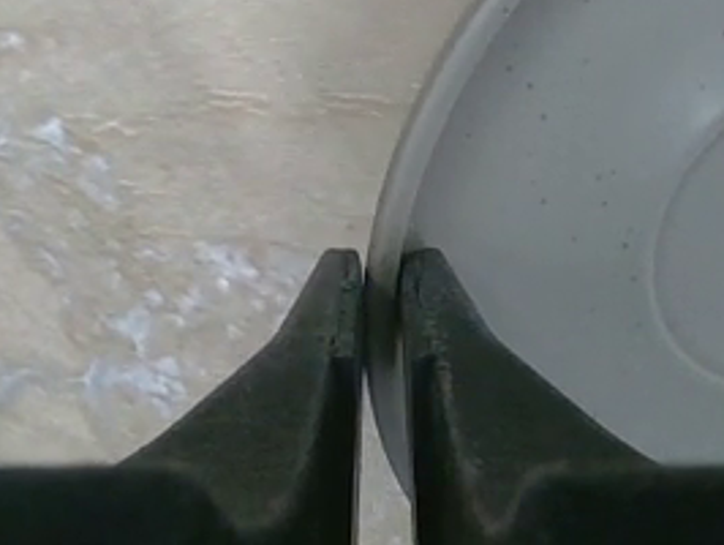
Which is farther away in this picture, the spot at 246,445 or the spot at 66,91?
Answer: The spot at 66,91
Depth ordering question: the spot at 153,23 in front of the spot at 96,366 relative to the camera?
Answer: Yep
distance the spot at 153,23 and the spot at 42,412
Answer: 0.080 meters
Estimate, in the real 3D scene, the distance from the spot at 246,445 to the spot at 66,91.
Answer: 0.114 meters
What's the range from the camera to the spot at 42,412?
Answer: 0.208 meters
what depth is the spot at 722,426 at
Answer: 0.187 meters
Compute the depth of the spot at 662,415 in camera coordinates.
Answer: 0.183 meters
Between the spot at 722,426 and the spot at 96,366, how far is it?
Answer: 0.113 meters
